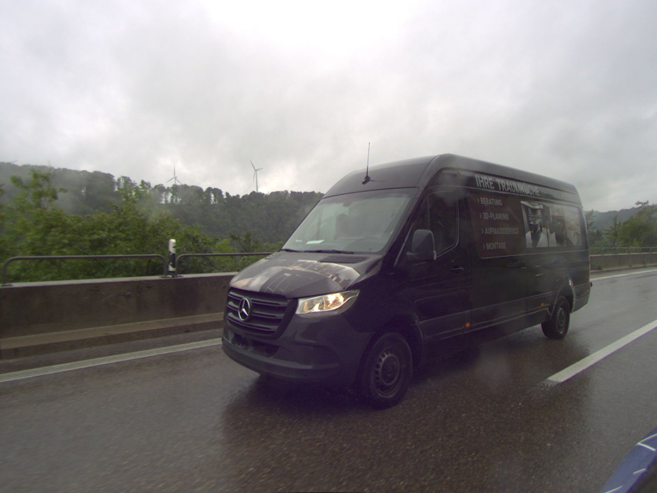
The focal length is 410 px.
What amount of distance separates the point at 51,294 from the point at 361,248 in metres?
4.93

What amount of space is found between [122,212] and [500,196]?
1101cm

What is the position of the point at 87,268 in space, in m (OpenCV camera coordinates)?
(-8.17, 0.71, 13.71)

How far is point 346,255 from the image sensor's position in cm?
411

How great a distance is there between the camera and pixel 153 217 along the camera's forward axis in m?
13.1

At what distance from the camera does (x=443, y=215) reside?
4942 millimetres

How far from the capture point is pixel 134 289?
6785 millimetres

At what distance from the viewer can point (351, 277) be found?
3.69 m

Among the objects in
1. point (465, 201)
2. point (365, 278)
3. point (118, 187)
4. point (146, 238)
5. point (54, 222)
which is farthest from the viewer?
point (118, 187)

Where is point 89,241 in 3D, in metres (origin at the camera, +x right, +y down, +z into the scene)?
(-6.77, -0.14, 11.46)

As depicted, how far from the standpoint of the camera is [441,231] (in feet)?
15.6

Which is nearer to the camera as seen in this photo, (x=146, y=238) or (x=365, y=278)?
(x=365, y=278)

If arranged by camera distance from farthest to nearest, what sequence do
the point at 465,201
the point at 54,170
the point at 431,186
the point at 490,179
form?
1. the point at 54,170
2. the point at 490,179
3. the point at 465,201
4. the point at 431,186

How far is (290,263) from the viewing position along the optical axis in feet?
14.3

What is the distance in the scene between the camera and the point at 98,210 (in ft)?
40.9

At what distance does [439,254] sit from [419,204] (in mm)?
635

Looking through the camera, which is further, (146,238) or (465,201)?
(146,238)

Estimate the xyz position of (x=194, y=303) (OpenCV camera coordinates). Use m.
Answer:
(-2.46, 1.01, 7.48)

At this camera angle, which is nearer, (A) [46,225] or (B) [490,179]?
(B) [490,179]

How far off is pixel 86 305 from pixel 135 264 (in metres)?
8.20

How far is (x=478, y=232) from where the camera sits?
4.80 meters

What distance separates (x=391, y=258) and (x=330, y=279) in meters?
0.62

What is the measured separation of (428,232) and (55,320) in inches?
220
